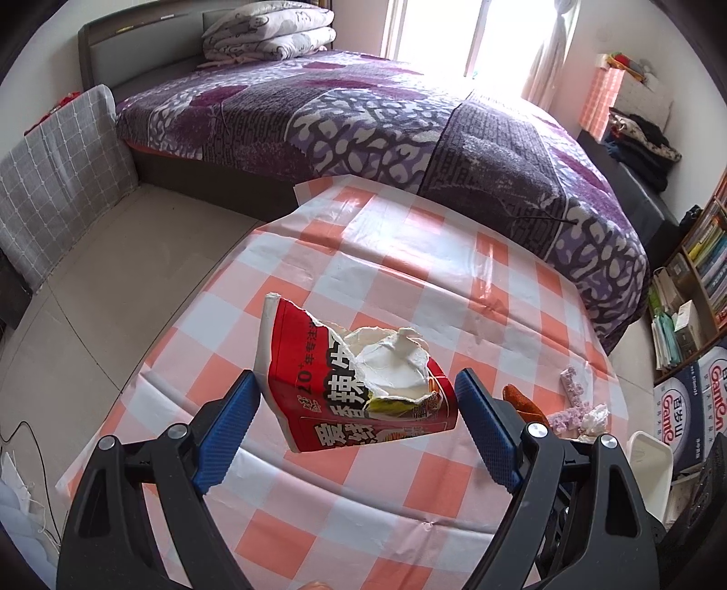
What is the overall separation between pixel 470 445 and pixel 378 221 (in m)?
0.307

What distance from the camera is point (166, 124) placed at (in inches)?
21.59

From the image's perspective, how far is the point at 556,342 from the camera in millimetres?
302

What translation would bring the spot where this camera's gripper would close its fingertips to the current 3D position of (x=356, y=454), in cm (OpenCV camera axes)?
(-0.2, 10.1, 8.9)

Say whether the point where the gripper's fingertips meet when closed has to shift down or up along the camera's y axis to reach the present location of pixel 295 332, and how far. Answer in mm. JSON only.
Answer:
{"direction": "up", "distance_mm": 21}

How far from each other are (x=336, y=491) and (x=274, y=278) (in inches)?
9.23

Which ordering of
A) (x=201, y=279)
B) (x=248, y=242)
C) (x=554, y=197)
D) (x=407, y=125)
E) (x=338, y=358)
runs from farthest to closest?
(x=201, y=279) > (x=407, y=125) > (x=554, y=197) > (x=248, y=242) > (x=338, y=358)

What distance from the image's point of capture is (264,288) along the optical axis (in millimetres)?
305

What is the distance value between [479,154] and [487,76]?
2.177m

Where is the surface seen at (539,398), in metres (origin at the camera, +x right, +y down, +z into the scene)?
(0.212, 0.115, 0.263)

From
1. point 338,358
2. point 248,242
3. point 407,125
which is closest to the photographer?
point 338,358

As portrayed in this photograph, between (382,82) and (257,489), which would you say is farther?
(382,82)

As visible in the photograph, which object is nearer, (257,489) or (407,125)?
(257,489)

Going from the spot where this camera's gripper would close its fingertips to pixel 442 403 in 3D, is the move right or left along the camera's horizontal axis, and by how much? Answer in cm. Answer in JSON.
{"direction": "right", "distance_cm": 3.6}

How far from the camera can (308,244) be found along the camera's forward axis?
1.136 ft

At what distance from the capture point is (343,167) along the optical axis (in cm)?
48.8

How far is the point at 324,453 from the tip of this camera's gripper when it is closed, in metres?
0.134

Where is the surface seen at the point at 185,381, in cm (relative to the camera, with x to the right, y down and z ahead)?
(-17.1, 8.0, 23.2)

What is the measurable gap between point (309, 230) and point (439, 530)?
1.228 ft

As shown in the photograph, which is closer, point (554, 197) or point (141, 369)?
point (141, 369)

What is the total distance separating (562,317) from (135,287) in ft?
3.100

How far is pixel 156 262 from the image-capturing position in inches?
25.25

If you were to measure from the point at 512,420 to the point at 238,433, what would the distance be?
0.315ft

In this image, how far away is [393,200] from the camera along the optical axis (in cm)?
42.6

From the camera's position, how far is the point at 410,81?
29.73 inches

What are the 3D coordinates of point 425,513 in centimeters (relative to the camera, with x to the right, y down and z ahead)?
(6.0, 19.0, 19.1)

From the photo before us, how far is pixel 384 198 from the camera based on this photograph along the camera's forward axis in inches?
16.74
